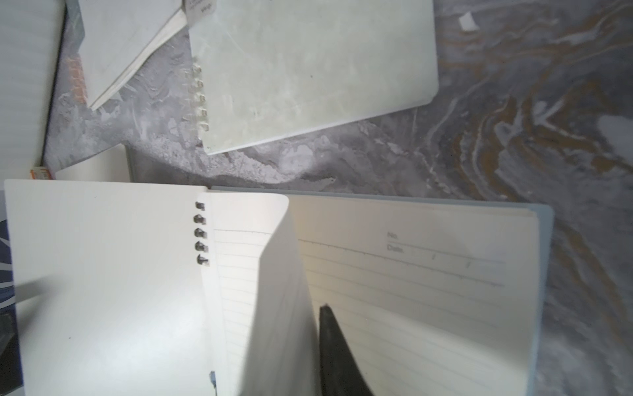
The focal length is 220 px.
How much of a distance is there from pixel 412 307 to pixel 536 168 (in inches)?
2.96

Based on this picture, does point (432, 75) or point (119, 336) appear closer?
point (432, 75)

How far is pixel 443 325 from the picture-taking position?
0.103m

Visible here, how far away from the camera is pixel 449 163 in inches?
3.83

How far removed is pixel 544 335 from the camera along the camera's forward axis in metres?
0.087

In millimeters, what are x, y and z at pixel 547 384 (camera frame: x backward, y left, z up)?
(-88, -95, -70)

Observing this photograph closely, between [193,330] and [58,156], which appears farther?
[58,156]

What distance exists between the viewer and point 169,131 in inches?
7.43

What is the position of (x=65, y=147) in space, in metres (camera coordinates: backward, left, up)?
(-0.302, 0.331, 0.059)

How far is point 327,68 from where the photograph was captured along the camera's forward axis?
0.118 metres

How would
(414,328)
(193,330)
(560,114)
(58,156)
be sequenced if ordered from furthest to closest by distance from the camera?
(58,156) > (193,330) > (414,328) > (560,114)

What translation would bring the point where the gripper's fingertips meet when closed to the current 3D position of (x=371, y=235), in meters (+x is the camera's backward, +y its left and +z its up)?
(-0.020, -0.033, 0.031)

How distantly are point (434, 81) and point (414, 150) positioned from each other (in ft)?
0.094

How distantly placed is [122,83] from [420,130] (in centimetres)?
27.3

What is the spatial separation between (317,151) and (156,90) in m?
0.166

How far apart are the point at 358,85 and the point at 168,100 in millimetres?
162

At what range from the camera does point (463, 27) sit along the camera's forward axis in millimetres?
91

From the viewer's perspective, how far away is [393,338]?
0.378 feet

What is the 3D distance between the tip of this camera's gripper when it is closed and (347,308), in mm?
39

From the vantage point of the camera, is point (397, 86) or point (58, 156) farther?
point (58, 156)

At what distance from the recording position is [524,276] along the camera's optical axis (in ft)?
0.289

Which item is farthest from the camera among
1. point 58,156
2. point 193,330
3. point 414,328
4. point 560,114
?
point 58,156

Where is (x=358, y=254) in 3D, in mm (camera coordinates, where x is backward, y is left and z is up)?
(-120, -28, -30)

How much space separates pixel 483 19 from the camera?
0.088 meters

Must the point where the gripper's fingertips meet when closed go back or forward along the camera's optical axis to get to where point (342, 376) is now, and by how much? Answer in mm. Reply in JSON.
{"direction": "back", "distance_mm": 34}

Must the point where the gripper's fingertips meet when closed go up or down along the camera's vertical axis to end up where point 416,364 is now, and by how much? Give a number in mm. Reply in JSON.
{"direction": "down", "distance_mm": 29}
